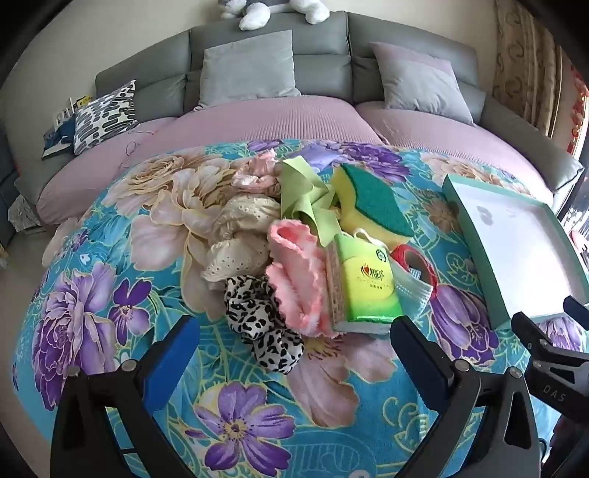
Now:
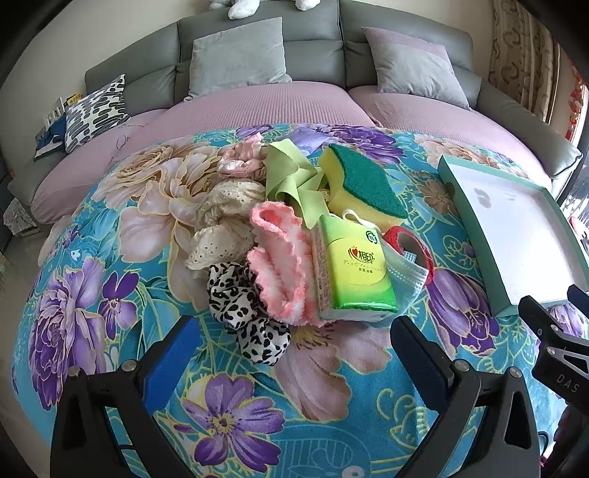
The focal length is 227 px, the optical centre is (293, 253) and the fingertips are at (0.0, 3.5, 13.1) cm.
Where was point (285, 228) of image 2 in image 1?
[301, 245]
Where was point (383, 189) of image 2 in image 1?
[392, 209]
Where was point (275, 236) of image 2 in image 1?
[293, 253]
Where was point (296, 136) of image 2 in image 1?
[307, 153]
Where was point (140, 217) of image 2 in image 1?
[152, 225]
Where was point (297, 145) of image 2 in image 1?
[309, 162]
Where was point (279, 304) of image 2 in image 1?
[296, 317]
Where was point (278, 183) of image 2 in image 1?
[294, 202]
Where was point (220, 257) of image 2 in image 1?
[236, 270]
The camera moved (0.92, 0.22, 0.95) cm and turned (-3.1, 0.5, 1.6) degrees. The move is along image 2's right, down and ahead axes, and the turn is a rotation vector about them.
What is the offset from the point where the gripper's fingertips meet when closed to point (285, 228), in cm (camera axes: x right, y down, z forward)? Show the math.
Same point in image 1: (301, 245)
Lens distortion: small
With the camera's turn undone = (301, 245) rotated by (3.1, -0.5, -1.6) degrees = (299, 232)
Disparity in x = 299 - 285 = 14 px
Pixels from centre = 299 - 293 = 6 px
Depth = (focal length * move right - pixels from centre * move ahead) / disparity = (227 * 0.92 - 6 * 0.95) / 14 = (208.84 - 5.7) / 14 = 203.14 / 14 = 14.5 cm
Right of the camera = (x - centre x) * depth / focal length = (285 - 293) * 14.5 / 227 = -0.5 cm
Down from the camera = (y - centre y) * depth / focal length = (228 - 253) * 14.5 / 227 = -1.6 cm
Offset = (right, down, depth) - fingertips = (-0.5, -1.6, 14.5) - (0.0, 3.5, 13.1) = (-0.5, -5.1, 1.4) cm
Is that point where the fingertips would close? no
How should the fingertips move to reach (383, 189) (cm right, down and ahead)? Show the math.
Same point in image 1: (392, 209)
Lens distortion: small
With the camera's turn undone = (392, 209) rotated by (3.1, -0.5, -1.6) degrees = (389, 194)
Disparity in x = 389 - 383 = 6 px, too small to triangulate
Estimated depth ~ 19.6 cm
Right of the camera ~ 8.5 cm
Down from the camera ~ -6.0 cm
Offset = (right, down, depth) - fingertips = (8.5, -6.0, 19.6) - (0.0, 3.5, 13.1) = (8.5, -9.5, 6.5) cm
Is that point where the fingertips would close? no
